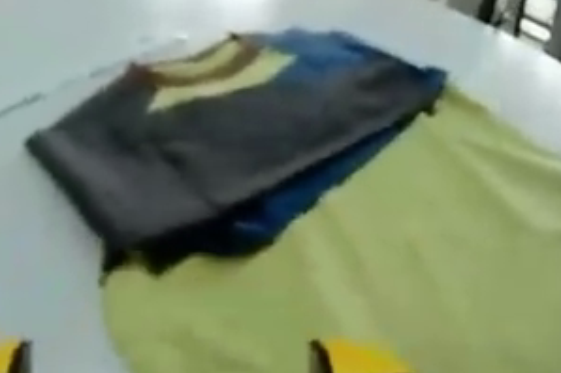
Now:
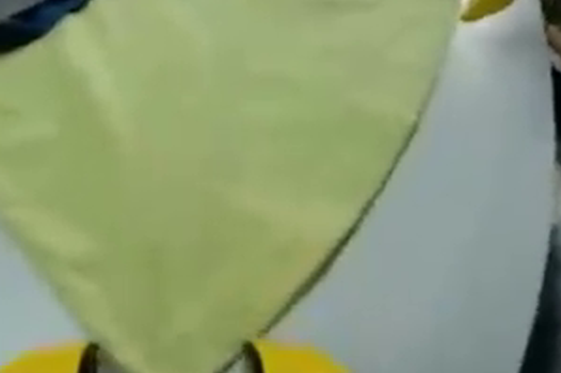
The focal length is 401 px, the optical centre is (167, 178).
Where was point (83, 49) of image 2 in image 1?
[336, 287]
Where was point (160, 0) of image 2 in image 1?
[406, 218]
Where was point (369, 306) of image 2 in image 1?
out of view
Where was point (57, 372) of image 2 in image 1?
on the gripper
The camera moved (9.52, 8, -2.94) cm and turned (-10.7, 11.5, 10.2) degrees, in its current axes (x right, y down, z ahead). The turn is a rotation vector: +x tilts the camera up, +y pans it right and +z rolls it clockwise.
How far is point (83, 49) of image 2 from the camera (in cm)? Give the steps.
Match in image 1: (336, 287)
Lens distortion: too large to triangulate
Estimated depth: about 21.7 cm
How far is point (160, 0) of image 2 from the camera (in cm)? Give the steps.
Match in image 1: (406, 218)
Lens distortion: too large to triangulate
Estimated depth: about 24.6 cm
